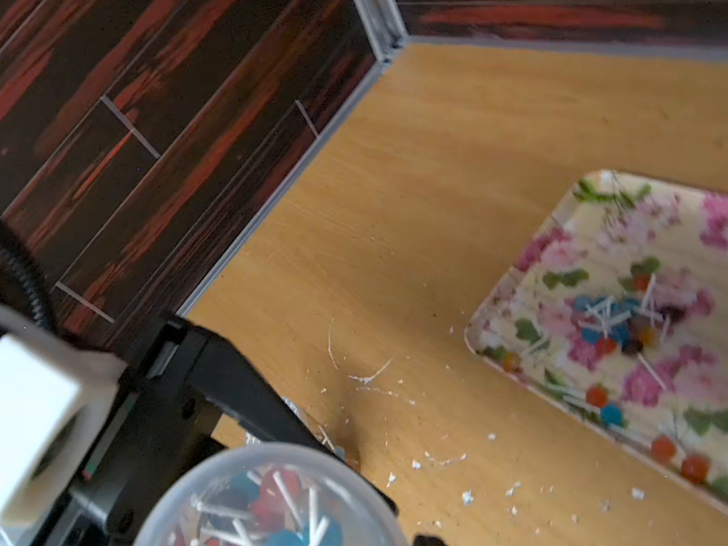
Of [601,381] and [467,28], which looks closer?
[601,381]

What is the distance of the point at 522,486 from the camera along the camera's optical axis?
1.363 ft

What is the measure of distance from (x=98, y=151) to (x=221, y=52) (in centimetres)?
22.2

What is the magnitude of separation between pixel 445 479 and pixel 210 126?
0.549 metres

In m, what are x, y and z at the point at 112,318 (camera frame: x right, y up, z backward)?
(-0.399, -0.068, -0.697)

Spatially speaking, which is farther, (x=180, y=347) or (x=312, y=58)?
(x=312, y=58)

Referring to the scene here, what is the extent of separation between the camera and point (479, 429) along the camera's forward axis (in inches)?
17.77

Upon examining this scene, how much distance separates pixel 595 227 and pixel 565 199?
39 millimetres

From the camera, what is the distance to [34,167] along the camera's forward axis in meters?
0.549

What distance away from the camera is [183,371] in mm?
159

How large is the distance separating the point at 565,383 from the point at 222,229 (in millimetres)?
546

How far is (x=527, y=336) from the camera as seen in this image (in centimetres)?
47.8

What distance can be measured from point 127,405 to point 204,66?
0.622 metres

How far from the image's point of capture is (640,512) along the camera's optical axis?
38.1 cm

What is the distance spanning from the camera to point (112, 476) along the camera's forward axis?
14.3 cm

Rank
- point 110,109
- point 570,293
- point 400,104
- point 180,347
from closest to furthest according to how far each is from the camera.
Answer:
point 180,347
point 570,293
point 110,109
point 400,104

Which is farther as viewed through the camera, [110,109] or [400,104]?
[400,104]

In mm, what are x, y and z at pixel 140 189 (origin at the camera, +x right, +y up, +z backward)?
(-329, 116, -659)

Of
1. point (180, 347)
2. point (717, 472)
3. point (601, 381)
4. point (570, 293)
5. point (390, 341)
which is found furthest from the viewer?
point (390, 341)

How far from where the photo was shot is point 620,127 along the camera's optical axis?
56.6 centimetres

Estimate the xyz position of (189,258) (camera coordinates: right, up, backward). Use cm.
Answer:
(-29.0, 2.2, -75.5)

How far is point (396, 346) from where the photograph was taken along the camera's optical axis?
528 mm

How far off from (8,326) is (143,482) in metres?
0.078
